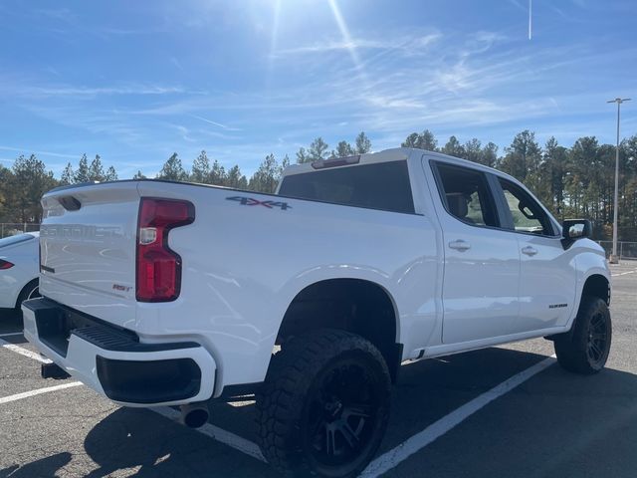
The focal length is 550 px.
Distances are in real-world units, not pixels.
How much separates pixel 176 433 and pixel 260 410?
1406mm

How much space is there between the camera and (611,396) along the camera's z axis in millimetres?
5191

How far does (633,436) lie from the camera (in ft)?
13.7

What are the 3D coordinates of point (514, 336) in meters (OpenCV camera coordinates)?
(1.74, 0.86, 4.90)

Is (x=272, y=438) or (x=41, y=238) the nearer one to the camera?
(x=272, y=438)

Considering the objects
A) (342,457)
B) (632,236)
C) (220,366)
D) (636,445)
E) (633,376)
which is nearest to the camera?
(220,366)

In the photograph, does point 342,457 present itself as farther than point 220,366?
Yes

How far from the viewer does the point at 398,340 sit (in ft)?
12.3

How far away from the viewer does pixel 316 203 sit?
3.28m

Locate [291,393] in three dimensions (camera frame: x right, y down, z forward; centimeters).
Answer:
(-15, 83, 297)

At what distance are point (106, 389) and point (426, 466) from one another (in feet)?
6.96

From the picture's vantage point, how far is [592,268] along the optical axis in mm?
5906

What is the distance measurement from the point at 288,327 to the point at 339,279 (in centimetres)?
63

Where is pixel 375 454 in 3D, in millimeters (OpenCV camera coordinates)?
(375, 1412, 3611)

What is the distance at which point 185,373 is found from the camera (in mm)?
2717

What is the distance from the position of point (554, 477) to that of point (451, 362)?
296 centimetres

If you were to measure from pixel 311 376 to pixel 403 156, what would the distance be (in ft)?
6.66

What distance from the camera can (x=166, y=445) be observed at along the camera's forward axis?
387 centimetres

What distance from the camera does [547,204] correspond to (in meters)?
62.5

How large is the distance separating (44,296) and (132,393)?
1.78 metres

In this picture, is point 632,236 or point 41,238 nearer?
point 41,238

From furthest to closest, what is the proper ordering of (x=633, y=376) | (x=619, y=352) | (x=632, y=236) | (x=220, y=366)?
1. (x=632, y=236)
2. (x=619, y=352)
3. (x=633, y=376)
4. (x=220, y=366)

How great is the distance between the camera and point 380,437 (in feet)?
11.4
